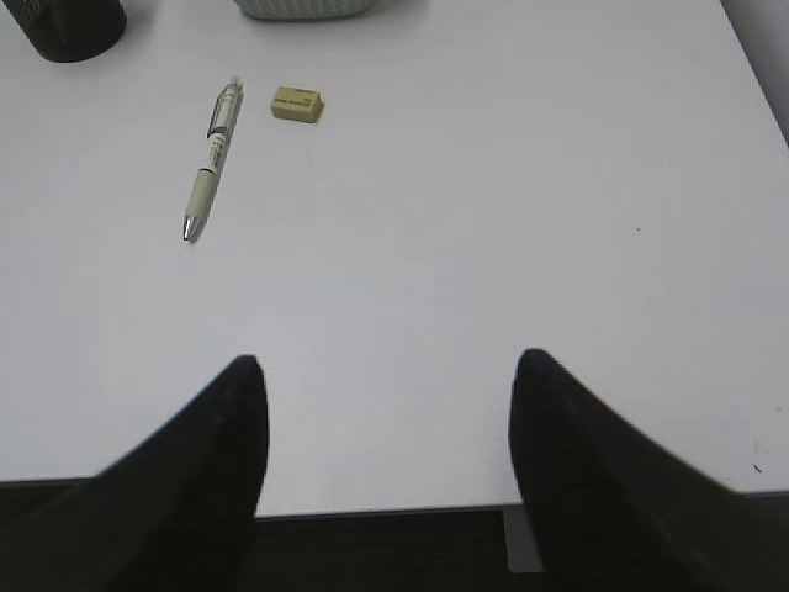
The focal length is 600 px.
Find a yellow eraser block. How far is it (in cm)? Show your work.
Pixel: (294, 104)
Endpoints: (273, 100), (320, 108)
Size in pixels = √((320 - 273)² + (108 - 100)²) = 48 px
True size ≈ 3.5 cm
Depth = focal length · true size / size in pixels = 600 · 3.5 / 48 = 43.8 cm
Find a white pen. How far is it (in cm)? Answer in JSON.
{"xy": [228, 101], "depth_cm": 44.4}
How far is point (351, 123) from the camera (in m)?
0.434
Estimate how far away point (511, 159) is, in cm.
40.8
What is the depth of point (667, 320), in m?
0.343
